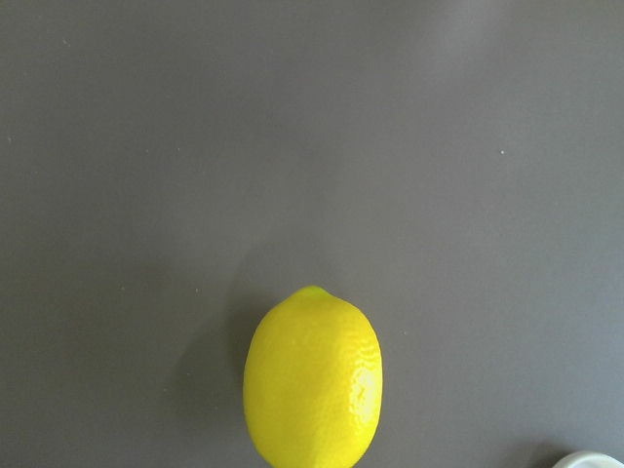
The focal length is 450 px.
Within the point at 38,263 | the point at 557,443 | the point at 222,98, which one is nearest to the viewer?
the point at 38,263

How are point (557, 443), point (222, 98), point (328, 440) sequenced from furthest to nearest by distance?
point (557, 443) → point (222, 98) → point (328, 440)

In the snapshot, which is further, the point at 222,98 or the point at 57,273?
the point at 222,98

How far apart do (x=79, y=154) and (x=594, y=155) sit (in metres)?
0.32

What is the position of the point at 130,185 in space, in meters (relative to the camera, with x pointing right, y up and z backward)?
(-0.095, 0.027, -0.237)

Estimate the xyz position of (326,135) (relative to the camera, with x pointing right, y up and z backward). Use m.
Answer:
(0.008, 0.059, -0.263)

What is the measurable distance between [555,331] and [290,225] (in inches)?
7.17

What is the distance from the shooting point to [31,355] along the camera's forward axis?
221 mm

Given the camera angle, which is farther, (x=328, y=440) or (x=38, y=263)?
(x=38, y=263)

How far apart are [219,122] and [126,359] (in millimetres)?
134

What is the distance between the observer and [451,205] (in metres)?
0.28

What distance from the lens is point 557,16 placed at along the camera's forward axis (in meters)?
0.31

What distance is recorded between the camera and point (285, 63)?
261 millimetres

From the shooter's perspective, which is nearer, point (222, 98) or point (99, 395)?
point (99, 395)

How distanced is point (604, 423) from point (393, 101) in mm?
245

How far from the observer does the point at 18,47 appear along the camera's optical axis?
23.0 cm

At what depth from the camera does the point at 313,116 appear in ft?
0.86

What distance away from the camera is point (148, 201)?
239 millimetres

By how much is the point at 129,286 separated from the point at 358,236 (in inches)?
5.00

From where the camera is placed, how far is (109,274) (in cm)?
23.2

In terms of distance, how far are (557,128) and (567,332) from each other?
0.13 metres

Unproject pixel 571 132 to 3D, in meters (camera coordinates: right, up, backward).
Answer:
(0.173, 0.070, -0.301)

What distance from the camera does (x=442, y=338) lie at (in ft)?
0.89
